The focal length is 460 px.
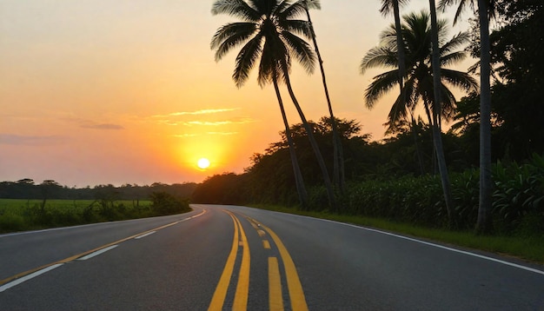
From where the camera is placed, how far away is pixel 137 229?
53.0 feet

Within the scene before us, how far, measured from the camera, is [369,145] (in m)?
58.2

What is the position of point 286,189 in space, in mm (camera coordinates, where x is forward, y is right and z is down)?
(53938, 1699, 4066)

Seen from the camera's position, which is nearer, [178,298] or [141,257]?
[178,298]

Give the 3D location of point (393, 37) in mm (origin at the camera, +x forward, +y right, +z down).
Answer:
(29156, 7763, -7540)

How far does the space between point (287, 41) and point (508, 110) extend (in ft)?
55.0

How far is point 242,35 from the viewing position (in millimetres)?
32156

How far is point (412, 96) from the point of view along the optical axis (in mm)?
30781

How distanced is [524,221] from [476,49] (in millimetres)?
11382

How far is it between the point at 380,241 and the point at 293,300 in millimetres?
7302

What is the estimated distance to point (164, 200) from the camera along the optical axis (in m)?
50.2

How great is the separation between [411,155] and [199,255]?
40859 millimetres

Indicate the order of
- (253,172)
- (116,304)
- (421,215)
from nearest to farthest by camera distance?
(116,304)
(421,215)
(253,172)

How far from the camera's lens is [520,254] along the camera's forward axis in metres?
9.20

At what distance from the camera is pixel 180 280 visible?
253 inches

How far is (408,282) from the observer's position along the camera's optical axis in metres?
6.30

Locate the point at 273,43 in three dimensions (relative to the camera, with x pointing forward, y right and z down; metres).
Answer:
(31.50, 0.09, -7.73)

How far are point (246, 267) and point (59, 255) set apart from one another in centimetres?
392

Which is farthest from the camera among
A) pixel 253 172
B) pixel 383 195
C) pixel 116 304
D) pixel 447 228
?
pixel 253 172

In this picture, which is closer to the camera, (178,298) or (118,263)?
(178,298)

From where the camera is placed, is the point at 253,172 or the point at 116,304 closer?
the point at 116,304

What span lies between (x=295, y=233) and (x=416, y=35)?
68.2 ft

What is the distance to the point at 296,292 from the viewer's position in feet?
18.6
